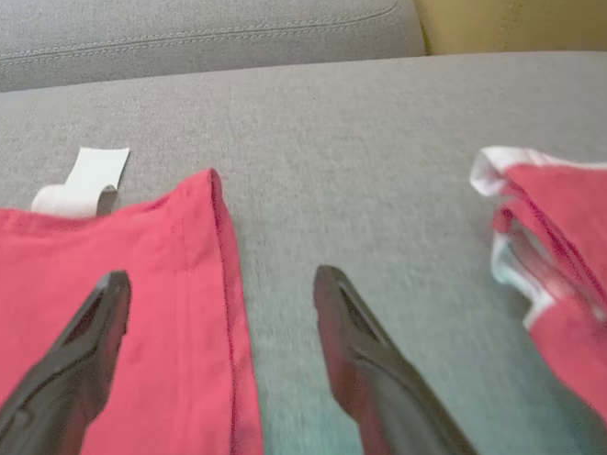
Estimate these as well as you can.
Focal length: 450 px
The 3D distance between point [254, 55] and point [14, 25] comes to 23 cm.
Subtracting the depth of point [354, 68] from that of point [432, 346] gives -14 cm.
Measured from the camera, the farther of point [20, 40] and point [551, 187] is point [20, 40].
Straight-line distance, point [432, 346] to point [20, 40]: 44 cm.
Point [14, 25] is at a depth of 39 cm.
